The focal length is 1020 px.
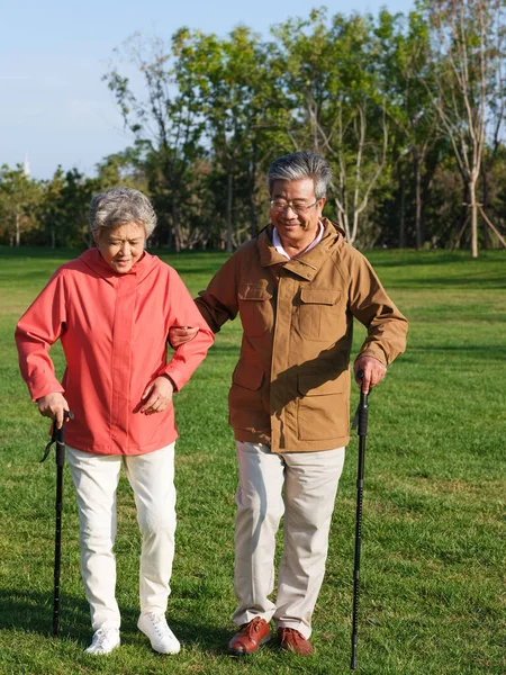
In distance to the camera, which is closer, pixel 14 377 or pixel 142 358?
pixel 142 358

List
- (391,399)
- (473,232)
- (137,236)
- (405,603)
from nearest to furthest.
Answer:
1. (137,236)
2. (405,603)
3. (391,399)
4. (473,232)

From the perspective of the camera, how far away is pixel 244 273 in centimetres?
438

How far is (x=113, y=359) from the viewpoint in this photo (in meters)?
4.08

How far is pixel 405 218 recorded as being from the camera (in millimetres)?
58688

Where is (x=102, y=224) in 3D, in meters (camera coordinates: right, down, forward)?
(-0.59, -0.44, 4.03)

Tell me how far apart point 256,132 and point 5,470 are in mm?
45275

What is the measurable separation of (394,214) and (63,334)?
56356 mm

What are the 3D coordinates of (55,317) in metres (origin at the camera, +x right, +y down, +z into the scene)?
(-0.79, -0.08, 4.09)

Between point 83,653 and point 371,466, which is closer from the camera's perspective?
point 83,653

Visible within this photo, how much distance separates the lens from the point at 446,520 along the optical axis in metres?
6.28

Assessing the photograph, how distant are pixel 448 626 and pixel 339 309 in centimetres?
152

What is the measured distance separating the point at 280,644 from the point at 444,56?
4400cm

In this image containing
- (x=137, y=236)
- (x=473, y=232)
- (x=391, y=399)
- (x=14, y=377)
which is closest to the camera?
(x=137, y=236)

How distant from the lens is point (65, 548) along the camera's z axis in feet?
18.8

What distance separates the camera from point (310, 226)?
14.0 ft

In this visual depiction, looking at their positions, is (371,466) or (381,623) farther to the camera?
(371,466)

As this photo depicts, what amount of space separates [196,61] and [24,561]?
4776 centimetres

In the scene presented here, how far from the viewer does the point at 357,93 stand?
48469mm

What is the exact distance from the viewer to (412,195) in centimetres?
5878

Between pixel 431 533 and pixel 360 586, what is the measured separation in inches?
41.5

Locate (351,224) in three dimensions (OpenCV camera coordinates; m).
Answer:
(5.20, -5.98, 54.19)

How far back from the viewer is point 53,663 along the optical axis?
4.07m
